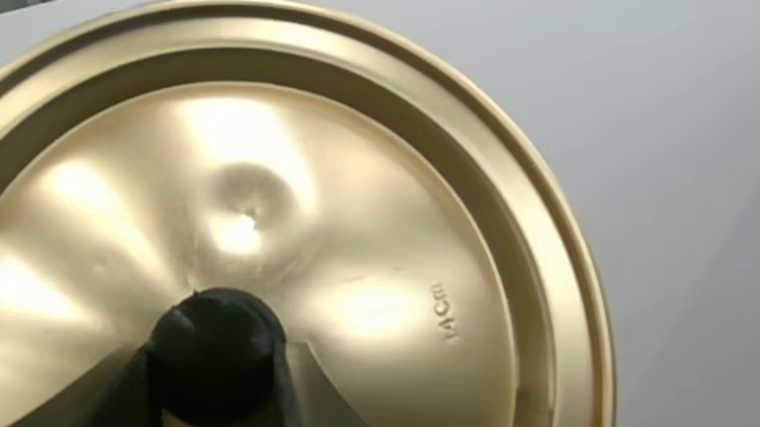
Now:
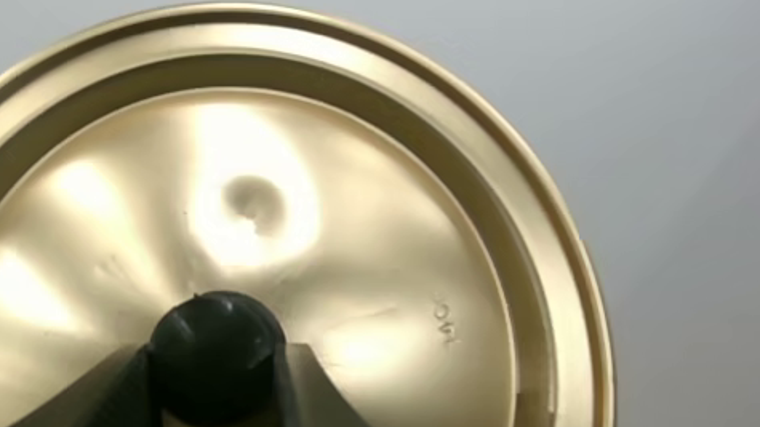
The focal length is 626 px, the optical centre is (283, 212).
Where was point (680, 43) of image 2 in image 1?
[667, 155]
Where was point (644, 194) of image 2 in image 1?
[648, 303]
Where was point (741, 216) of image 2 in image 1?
[744, 315]
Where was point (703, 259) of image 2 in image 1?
[712, 361]
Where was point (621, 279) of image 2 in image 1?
[635, 389]
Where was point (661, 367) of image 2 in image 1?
out of view
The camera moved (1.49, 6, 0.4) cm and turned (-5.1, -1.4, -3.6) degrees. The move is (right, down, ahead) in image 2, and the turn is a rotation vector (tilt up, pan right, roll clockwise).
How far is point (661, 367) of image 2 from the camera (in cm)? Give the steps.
Same point in image 1: out of view, so can't triangulate
Depth by eye ≈ 50.4 cm
